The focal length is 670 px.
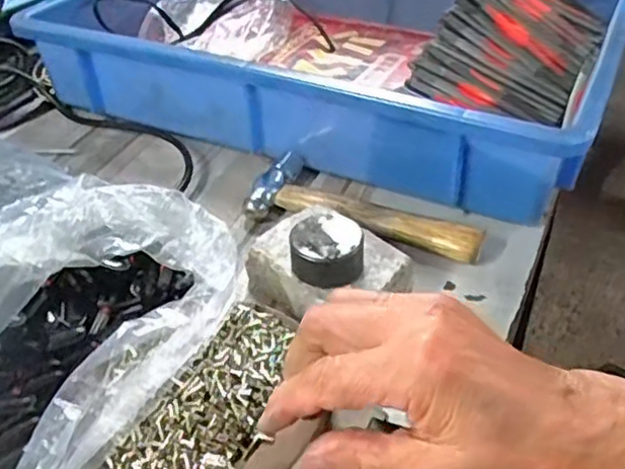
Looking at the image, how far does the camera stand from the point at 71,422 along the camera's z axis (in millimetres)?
282

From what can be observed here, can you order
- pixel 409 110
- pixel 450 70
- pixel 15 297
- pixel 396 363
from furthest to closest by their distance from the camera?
pixel 450 70, pixel 409 110, pixel 15 297, pixel 396 363

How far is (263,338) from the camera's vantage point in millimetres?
333

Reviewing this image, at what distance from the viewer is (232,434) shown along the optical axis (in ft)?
0.967

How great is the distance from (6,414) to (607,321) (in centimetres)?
118.3

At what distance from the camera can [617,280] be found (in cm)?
134.8

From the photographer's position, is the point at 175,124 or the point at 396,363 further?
the point at 175,124

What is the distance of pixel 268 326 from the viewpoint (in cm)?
34.0

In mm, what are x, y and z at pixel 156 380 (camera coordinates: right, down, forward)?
(-72, 68, 309)

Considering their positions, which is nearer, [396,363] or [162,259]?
[396,363]

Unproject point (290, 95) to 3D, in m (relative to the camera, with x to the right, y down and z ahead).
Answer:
(-0.015, -0.091, 0.436)

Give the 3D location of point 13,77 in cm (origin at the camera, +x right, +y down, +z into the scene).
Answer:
(-25.1, -13.2, 55.6)

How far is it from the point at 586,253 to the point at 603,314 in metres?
0.178

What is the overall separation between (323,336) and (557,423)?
0.091 m

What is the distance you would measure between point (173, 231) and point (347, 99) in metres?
0.138

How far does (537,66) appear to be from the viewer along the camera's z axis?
0.467 metres

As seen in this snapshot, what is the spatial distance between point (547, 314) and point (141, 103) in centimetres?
100.0

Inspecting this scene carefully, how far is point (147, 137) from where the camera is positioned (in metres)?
0.513

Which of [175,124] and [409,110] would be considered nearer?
[409,110]

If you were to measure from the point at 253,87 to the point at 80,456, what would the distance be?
0.854ft

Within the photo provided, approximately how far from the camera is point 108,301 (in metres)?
0.364

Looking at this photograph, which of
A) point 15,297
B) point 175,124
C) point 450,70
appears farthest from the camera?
point 175,124

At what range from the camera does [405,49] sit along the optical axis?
63.9 centimetres
